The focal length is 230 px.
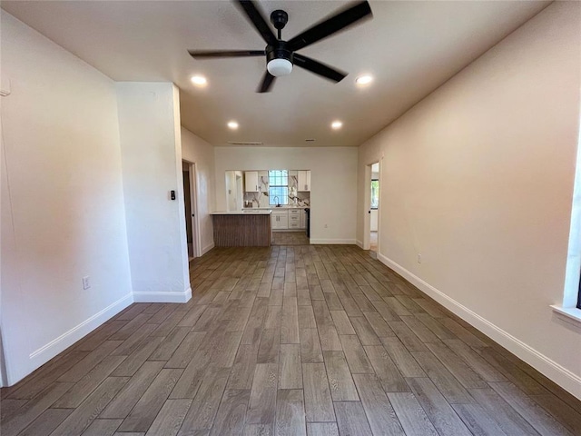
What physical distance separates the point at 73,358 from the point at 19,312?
550 mm

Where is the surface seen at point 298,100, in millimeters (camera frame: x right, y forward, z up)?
(101, 3043, 1543)

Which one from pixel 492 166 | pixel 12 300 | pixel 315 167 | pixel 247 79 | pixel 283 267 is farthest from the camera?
pixel 315 167

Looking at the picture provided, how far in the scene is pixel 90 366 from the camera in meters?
1.80

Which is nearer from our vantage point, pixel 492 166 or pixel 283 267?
pixel 492 166

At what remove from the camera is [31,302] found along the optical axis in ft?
5.73

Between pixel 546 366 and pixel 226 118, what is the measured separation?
4.43m

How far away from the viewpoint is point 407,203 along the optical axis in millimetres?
3568

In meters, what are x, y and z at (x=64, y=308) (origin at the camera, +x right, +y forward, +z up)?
(-1.95, 2.01, -0.78)

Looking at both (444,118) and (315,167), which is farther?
(315,167)

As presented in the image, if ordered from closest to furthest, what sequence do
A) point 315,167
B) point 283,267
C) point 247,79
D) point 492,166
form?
point 492,166 → point 247,79 → point 283,267 → point 315,167

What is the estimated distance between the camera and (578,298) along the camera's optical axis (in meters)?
1.54

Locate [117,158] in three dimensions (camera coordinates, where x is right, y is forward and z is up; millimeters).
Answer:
(-1991, 2670, 685)

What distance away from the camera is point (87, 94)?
2271 millimetres

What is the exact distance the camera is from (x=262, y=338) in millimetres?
2127

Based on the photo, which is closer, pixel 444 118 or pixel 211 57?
pixel 211 57

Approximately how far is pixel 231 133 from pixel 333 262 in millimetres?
3282

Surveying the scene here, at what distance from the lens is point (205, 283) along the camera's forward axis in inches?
137

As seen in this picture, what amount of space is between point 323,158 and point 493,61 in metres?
4.12

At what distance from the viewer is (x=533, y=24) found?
1672 mm

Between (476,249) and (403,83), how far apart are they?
1.92 metres

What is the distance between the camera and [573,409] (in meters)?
1.38

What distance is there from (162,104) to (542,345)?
13.4ft
